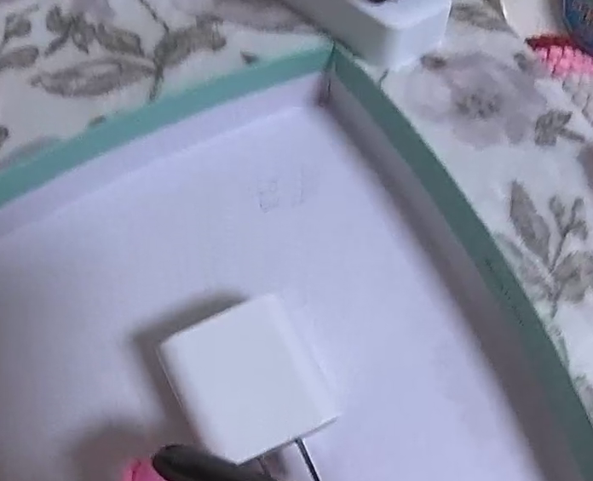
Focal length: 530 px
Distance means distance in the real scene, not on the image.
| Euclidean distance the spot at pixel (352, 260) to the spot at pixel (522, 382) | 7.6 cm |
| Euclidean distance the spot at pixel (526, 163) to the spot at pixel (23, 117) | 23.4 cm |
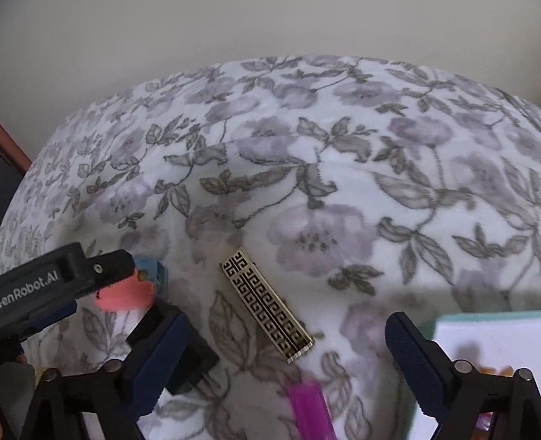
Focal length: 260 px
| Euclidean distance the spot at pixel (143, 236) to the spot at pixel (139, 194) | 5.6 cm |
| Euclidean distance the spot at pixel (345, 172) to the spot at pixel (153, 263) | 16.9 cm |
